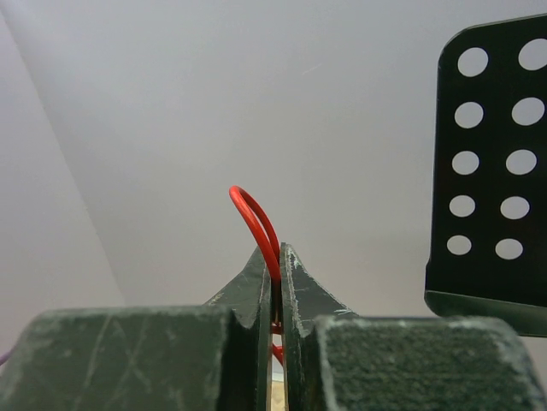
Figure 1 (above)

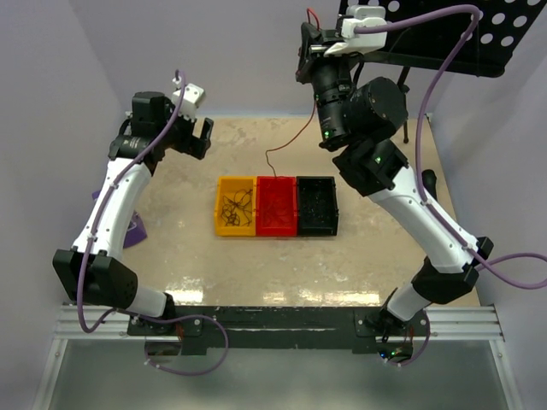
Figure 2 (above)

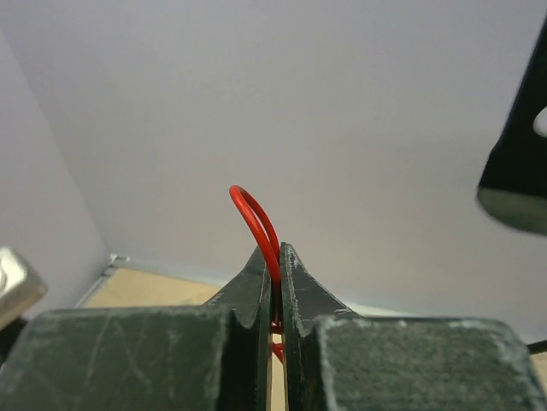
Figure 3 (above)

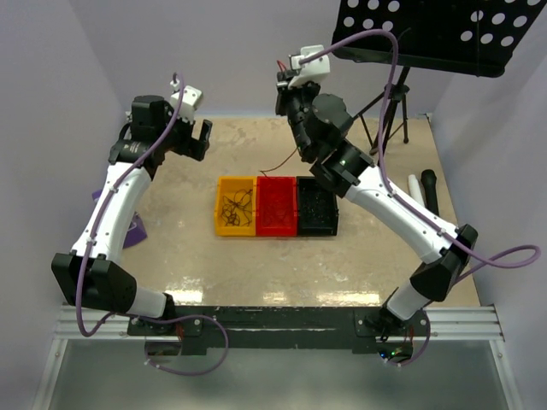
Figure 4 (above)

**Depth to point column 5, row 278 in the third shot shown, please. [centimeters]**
21.4 cm

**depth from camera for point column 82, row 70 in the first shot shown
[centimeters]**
63.9 cm

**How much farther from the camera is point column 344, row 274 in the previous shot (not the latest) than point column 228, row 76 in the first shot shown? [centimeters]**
11.4 cm

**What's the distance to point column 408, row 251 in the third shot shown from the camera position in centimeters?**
61.0 cm

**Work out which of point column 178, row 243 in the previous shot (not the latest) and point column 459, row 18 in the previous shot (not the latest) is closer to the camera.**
point column 459, row 18 in the previous shot (not the latest)

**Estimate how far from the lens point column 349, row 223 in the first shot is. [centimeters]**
62.5 cm

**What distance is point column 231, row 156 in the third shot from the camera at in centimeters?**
59.6 cm

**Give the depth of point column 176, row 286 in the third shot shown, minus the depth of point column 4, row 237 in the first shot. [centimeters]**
15.3 cm

